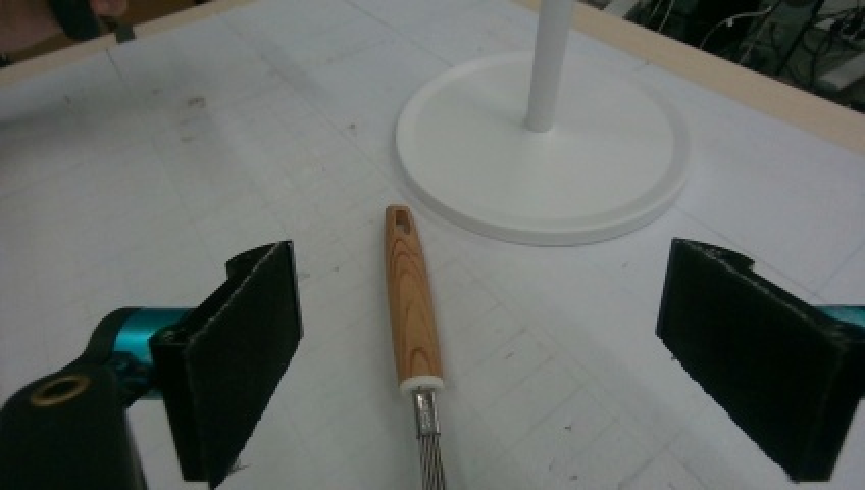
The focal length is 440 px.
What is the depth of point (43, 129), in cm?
38.3
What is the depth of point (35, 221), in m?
0.308
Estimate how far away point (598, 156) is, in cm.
28.7
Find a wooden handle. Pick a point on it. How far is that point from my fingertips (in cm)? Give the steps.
Where the fingertips would meet: pixel (467, 278), depth ≈ 11.2 cm
Wooden handle: pixel (413, 321), depth ≈ 21.0 cm
Forward = object depth − fingertip depth = 21.0 − 11.2 = 9.8 cm
Right of the fingertips ≈ -1.8 cm
Down from the fingertips ≈ 2.8 cm
Total distance = √(forward² + right² + down²) = √(9.8² + (-1.8)² + 2.8²) = 10.3 cm
